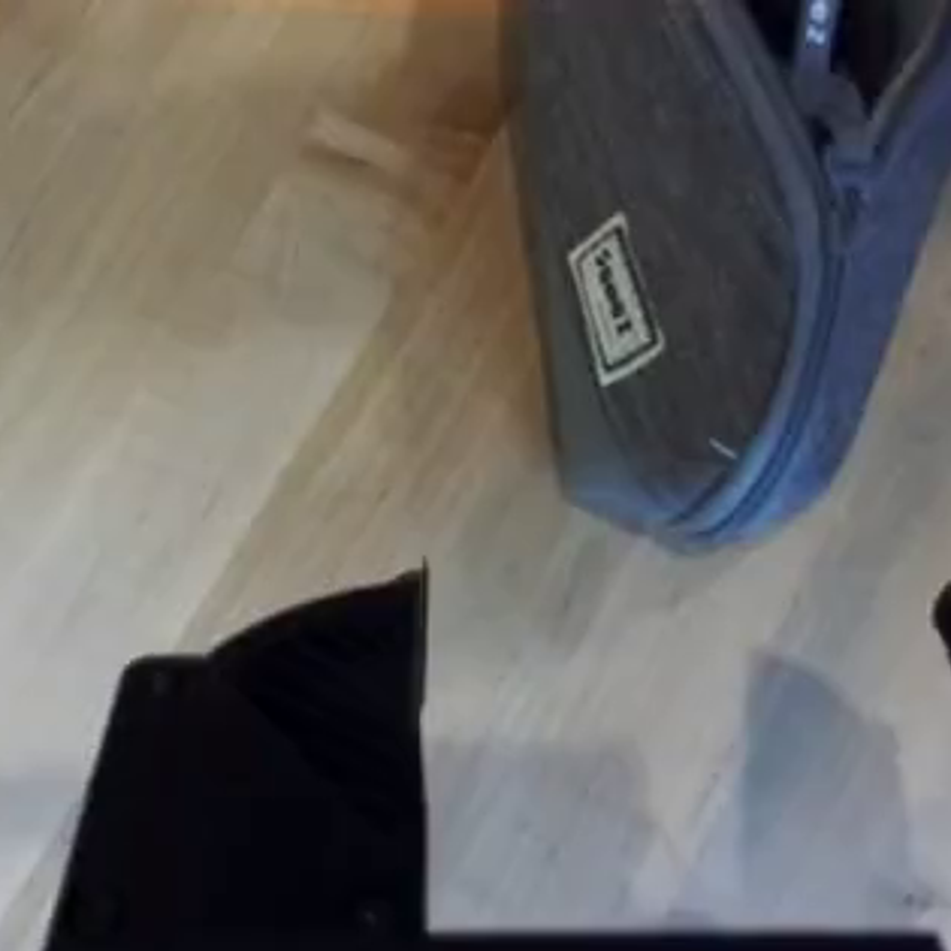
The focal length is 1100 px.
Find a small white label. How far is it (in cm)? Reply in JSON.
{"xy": [629, 342], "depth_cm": 26.5}
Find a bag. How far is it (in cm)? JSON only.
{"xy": [735, 131], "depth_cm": 22.7}
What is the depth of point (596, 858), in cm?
28.2
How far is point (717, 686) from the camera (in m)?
0.294
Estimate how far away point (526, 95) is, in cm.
30.4
